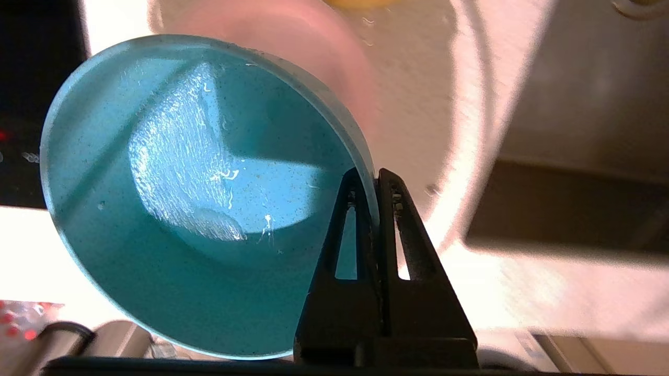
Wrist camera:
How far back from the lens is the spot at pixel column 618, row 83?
About 49.4cm from the camera.
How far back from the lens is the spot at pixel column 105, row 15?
About 20.2cm from the camera.
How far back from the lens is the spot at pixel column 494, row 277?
About 33.0cm from the camera.
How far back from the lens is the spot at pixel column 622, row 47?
About 47.0cm from the camera.
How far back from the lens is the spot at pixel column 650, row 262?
About 34.5cm from the camera.
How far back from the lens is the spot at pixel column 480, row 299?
About 34.1cm from the camera.
